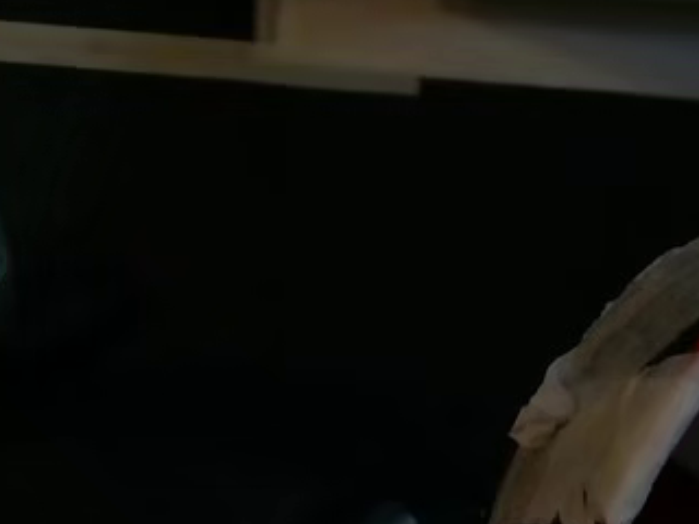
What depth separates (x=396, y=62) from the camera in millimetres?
768

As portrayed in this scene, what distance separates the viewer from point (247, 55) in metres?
0.769

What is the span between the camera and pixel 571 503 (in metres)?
0.076

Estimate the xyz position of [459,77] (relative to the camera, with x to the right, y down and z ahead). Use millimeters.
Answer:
(95, -155, 765)

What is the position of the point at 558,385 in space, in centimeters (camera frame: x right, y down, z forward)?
(2.4, 1.4, 9.9)

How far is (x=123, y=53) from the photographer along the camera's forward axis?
769 millimetres

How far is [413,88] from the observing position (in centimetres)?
76.4

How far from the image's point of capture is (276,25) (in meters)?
0.773

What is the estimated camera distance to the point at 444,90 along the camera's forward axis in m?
0.763

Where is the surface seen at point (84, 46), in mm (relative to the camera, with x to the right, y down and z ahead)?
(-215, -174, 770)

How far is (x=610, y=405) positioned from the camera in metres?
0.083

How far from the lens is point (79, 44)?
77.0cm
